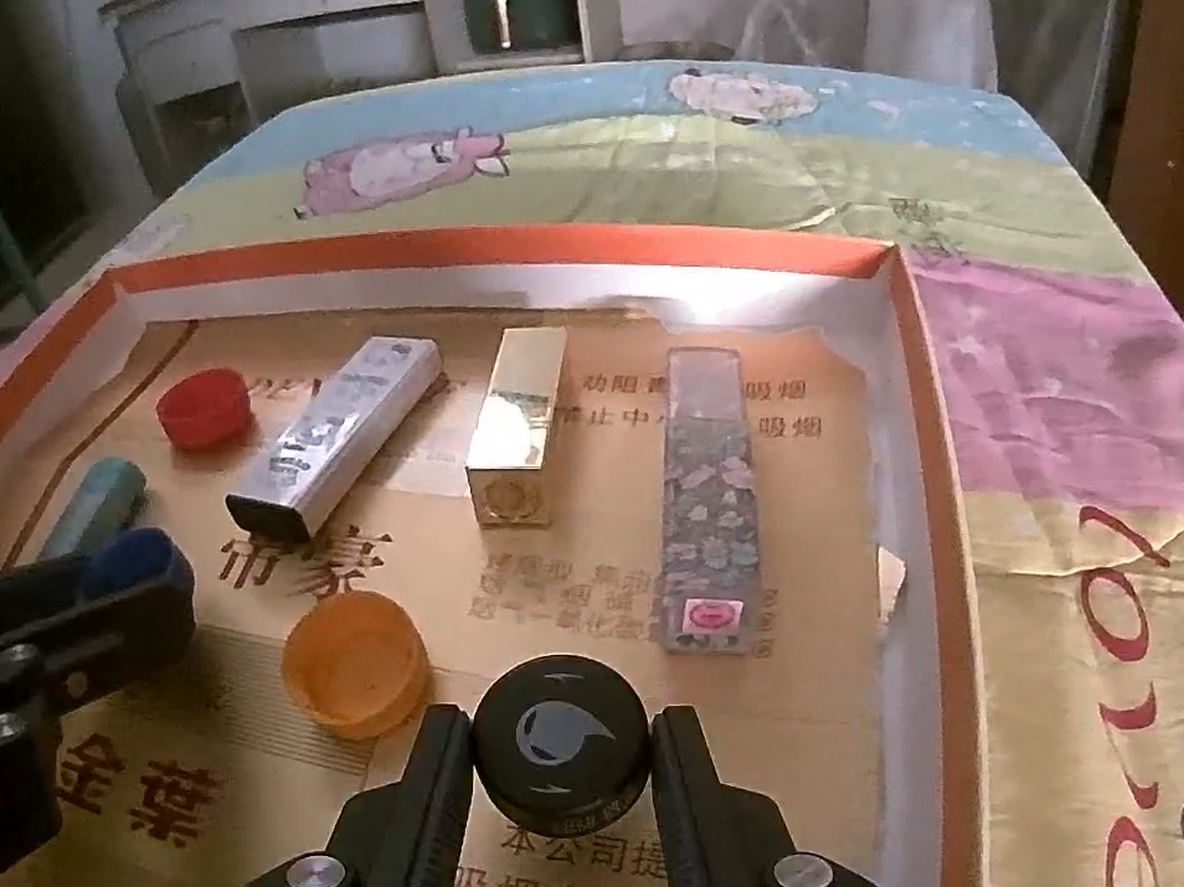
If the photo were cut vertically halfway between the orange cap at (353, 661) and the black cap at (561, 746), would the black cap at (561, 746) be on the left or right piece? right
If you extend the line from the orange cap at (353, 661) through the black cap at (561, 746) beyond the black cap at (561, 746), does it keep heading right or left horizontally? right
